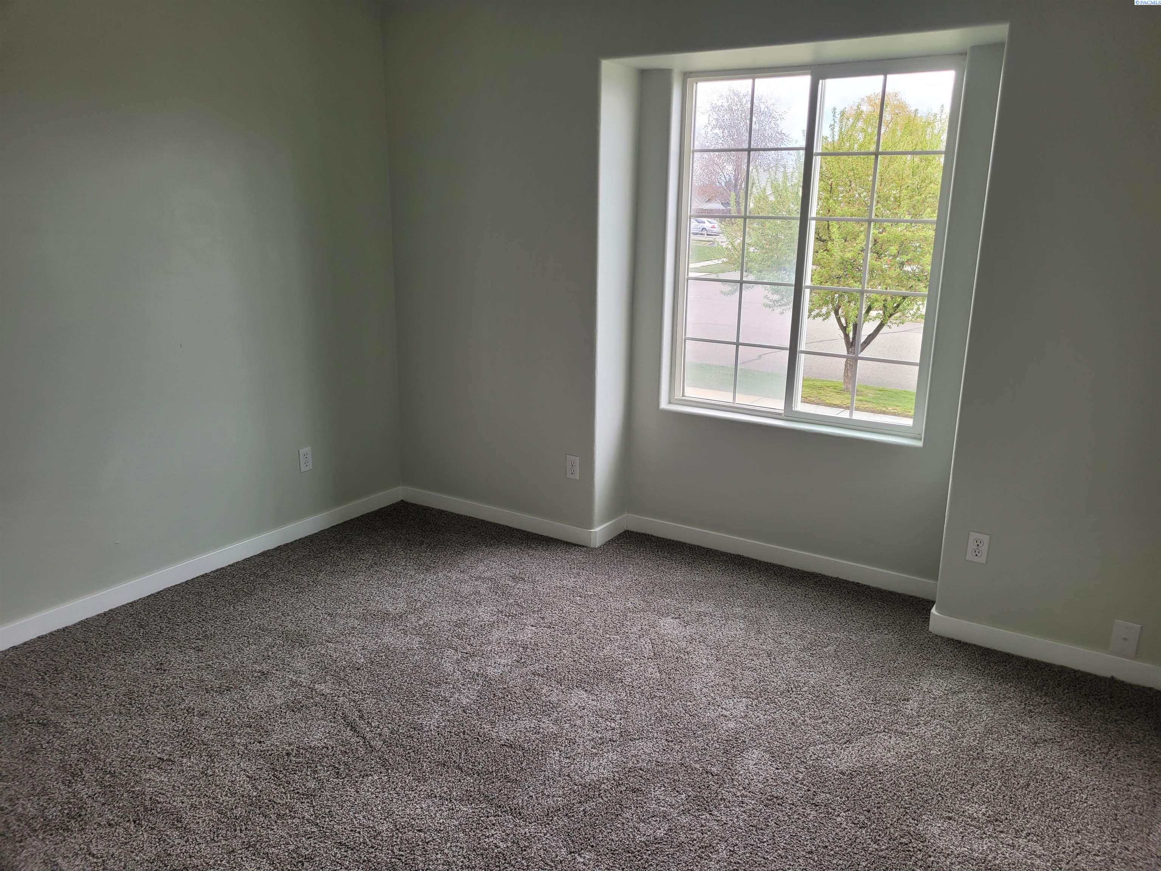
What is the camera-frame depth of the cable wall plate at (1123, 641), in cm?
305.3
